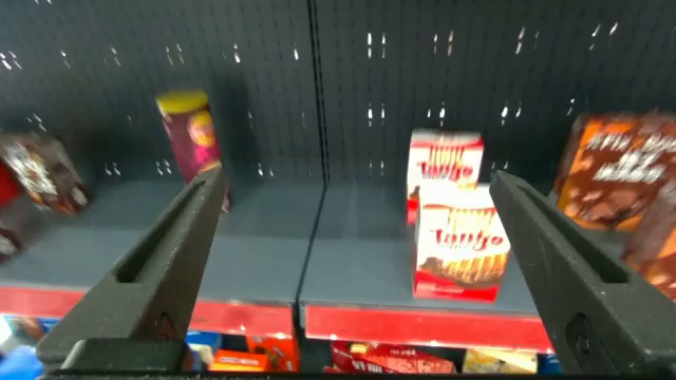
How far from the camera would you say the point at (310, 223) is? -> About 52.0 centimetres.
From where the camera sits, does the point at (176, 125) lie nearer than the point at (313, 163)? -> Yes.
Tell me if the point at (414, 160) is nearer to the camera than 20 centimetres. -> No.
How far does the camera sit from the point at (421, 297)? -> About 39.3 centimetres.
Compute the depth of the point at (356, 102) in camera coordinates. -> About 54.2 centimetres.
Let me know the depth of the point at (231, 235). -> About 50.9 centimetres.
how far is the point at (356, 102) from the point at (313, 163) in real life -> About 13.5 centimetres.
